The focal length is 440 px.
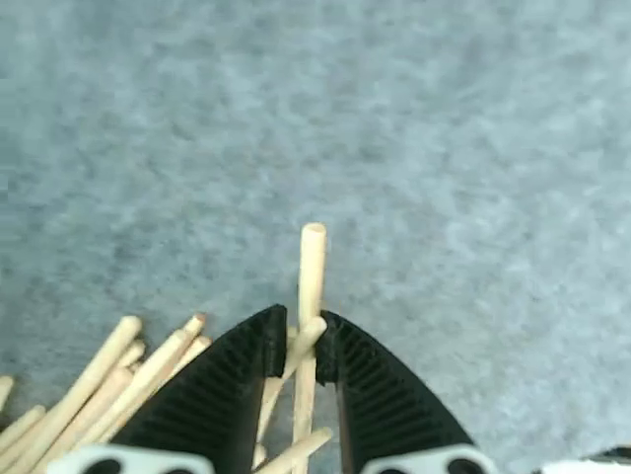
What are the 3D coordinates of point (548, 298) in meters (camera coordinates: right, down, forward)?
(0.069, 0.019, 0.139)

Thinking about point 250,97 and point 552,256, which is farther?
point 552,256

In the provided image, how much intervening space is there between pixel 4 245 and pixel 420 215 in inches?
4.13

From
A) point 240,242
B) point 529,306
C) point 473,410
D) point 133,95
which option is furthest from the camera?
point 473,410

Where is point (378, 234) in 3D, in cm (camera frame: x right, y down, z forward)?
(1.4, -0.1, 11.9)

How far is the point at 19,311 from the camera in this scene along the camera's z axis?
0.122 m

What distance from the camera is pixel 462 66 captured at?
0.096m

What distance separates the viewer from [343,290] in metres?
0.129

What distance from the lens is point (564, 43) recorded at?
0.094 m

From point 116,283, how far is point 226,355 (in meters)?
0.040

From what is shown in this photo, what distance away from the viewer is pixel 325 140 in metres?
0.103

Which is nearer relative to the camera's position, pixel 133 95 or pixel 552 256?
pixel 133 95

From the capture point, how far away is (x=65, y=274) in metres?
0.117

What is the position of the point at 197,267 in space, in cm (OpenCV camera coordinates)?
(-3.5, 0.8, 11.9)

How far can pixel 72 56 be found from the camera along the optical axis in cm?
8.8

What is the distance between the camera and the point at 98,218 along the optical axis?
0.356 feet

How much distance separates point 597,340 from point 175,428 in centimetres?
14.0

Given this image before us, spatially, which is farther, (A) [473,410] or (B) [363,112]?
(A) [473,410]

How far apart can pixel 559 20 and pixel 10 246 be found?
136 mm

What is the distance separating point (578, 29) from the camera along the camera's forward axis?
9.3cm

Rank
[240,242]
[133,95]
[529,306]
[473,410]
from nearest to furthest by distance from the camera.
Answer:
[133,95] → [240,242] → [529,306] → [473,410]

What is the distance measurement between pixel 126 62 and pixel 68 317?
0.245 ft

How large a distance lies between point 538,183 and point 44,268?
0.129 metres
